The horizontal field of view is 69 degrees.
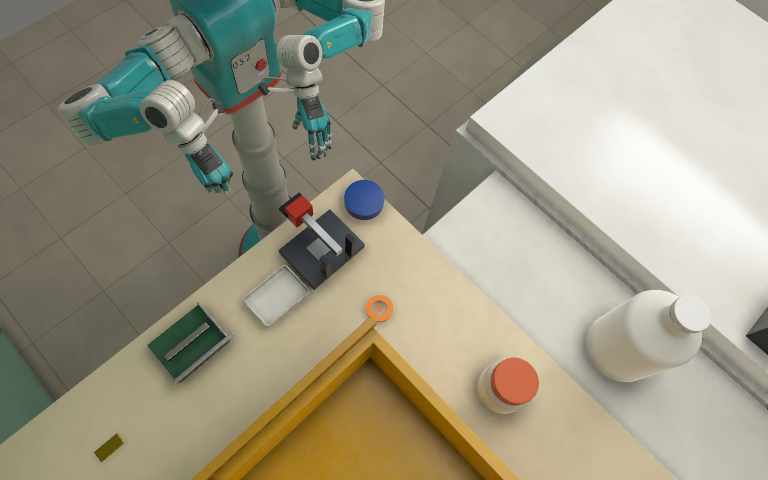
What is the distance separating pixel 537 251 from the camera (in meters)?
1.566

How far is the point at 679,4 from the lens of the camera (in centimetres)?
186.1

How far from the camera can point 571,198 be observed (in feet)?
5.045

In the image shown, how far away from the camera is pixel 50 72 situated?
2795mm

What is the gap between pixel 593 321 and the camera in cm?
149.7

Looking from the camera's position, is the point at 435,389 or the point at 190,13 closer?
the point at 190,13

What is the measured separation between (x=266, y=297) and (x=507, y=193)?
2.459 ft

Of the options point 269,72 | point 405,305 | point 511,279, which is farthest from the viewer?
point 511,279

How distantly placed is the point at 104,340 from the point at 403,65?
1.955 m

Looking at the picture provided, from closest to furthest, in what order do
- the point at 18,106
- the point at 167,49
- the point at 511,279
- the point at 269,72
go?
the point at 167,49, the point at 269,72, the point at 511,279, the point at 18,106

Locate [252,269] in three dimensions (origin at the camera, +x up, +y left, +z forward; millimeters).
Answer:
(-76, 341, 1445)

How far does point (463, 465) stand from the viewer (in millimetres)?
1275

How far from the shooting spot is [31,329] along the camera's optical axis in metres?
2.294

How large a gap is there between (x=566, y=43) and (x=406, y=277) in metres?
0.931

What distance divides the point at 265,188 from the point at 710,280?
128.5 cm

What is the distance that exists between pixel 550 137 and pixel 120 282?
1.857 metres

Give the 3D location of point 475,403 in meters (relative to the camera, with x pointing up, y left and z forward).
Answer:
(-0.396, -0.222, 1.351)

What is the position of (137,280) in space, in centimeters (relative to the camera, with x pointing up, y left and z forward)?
(-17.5, 106.3, 240.6)

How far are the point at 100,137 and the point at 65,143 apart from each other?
2.064 m

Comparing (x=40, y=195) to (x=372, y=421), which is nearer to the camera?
(x=372, y=421)

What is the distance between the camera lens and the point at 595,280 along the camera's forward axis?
1.544 m

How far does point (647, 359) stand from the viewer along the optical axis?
48.74 inches

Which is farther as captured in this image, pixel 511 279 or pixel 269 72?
pixel 511 279
